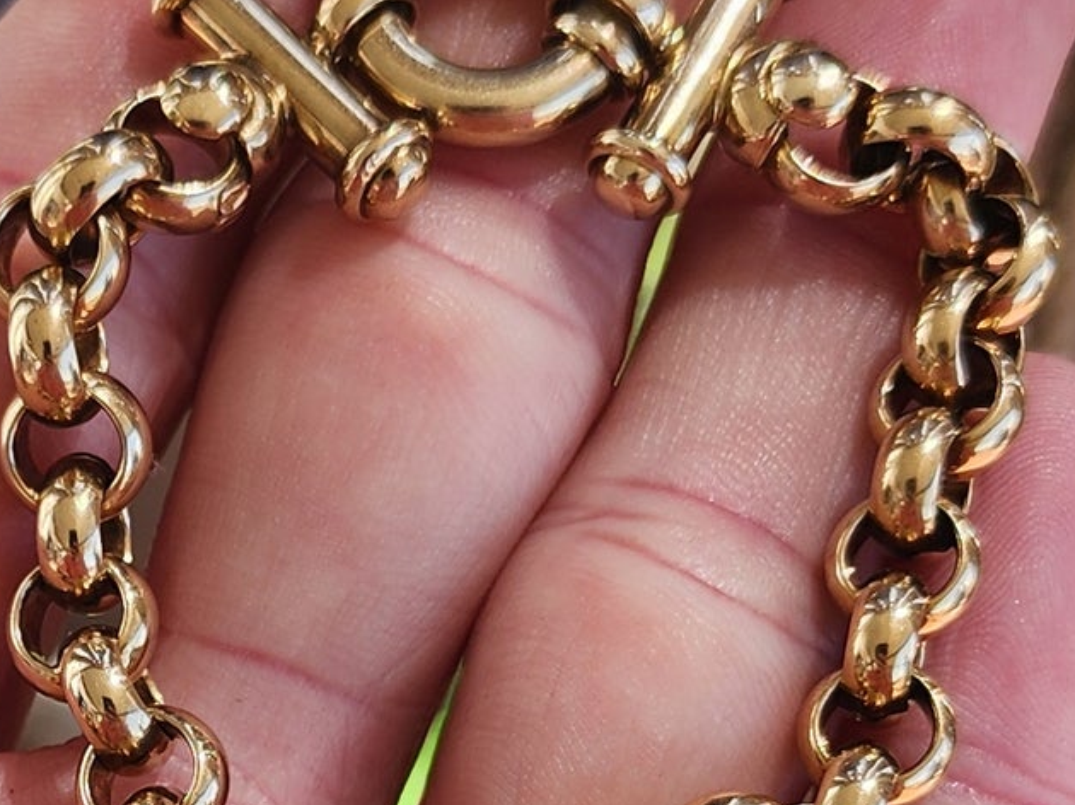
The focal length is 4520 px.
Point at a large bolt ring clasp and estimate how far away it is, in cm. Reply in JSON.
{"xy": [521, 94], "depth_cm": 25.7}
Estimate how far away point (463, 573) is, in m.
0.262
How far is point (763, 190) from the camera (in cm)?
26.2
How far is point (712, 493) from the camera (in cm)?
25.9
